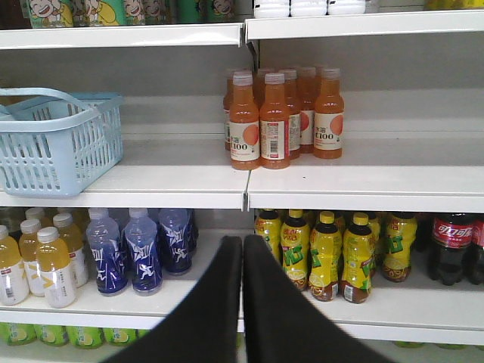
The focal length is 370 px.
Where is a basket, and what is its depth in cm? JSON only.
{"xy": [61, 141], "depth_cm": 65.7}
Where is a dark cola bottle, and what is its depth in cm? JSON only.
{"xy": [452, 227], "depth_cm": 82.6}
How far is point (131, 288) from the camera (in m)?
0.914
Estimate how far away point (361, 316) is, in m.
0.799
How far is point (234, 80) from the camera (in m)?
0.752
